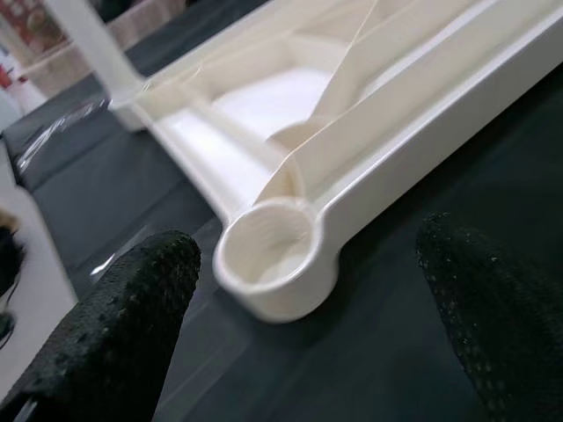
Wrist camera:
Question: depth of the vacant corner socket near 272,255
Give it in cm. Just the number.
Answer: 19.3

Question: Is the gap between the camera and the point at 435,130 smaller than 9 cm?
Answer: no

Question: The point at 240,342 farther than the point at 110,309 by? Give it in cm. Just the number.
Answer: 13.6

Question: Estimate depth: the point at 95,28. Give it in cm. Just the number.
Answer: 36.8

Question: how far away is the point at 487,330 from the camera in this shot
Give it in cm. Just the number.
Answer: 7.0

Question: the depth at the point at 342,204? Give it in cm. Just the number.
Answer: 18.3

